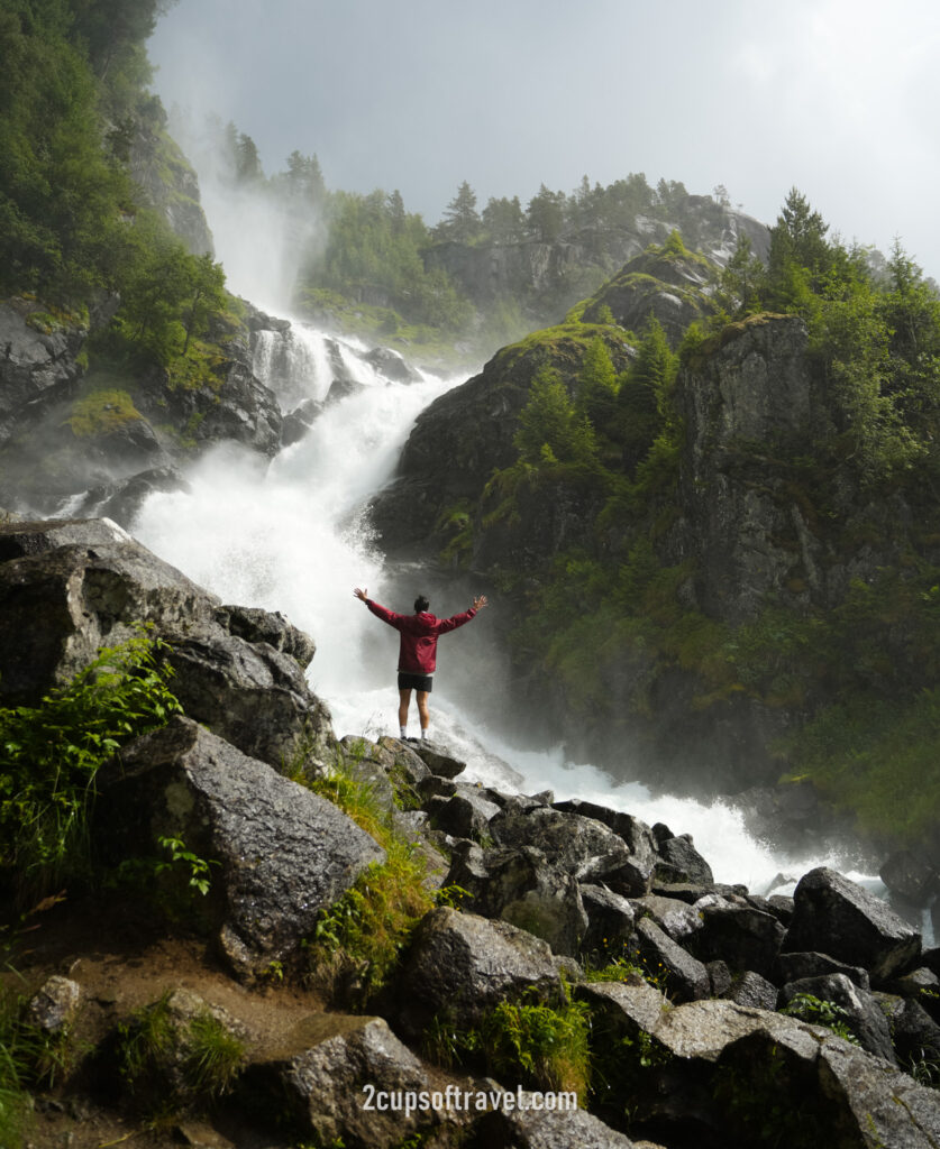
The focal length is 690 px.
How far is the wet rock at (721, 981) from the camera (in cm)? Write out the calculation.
Edge pixels: (716, 960), (723, 997)
Physical span ≈ 32.2 cm
Span in the image = √((723 - 716)² + (997 - 960)²) = 38 px
Distance from the camera = focal length · physical span / span in the image = 690 · 32.2 / 38 = 584.7 cm
